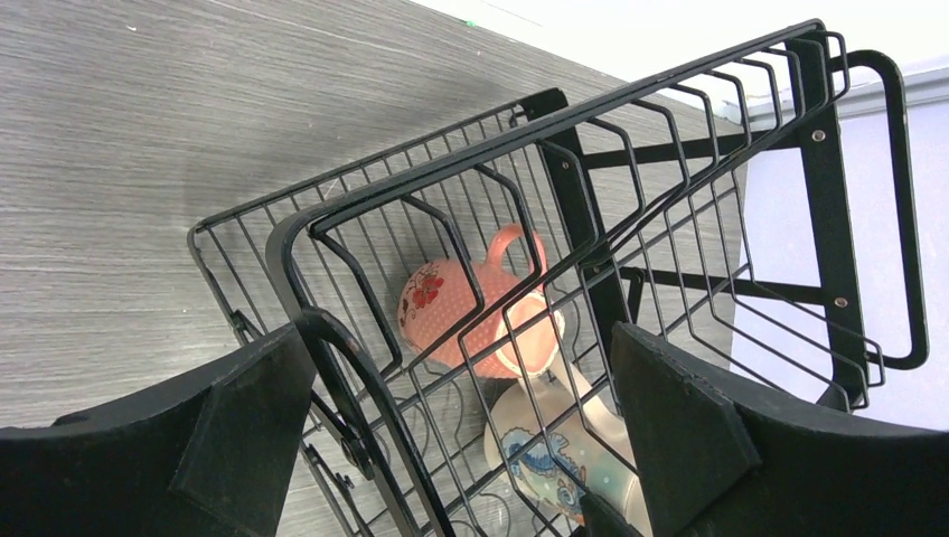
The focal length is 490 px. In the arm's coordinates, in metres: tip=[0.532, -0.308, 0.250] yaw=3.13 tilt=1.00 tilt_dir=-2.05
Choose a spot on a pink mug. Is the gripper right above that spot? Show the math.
Pink mug: at (437, 301)
Spot straight below the gripper: (283, 290)
Offset right in the picture ≈ 0.083 m
Offset up in the picture ≈ -0.007 m
Picture right, in the arm's axes = (cos(yaw), sin(yaw)) = (cos(3.13), sin(3.13)) = (-1.000, 0.012)
Picture up, in the arm's axes = (-sin(yaw), cos(yaw)) = (-0.012, -1.000)
Move = offset right * picture right + offset up * picture up = 0.083 * (-1.000, 0.012) + (-0.007) * (-0.012, -1.000) = (-0.083, 0.008) m
Goal = tip + move = (0.532, -0.308) + (-0.083, 0.008) = (0.449, -0.300) m
Length of the move = sqrt((-0.083)^2 + 0.008^2) = 0.083 m
Lined up (within 0.02 m)? 0.083 >= 0.02, so no
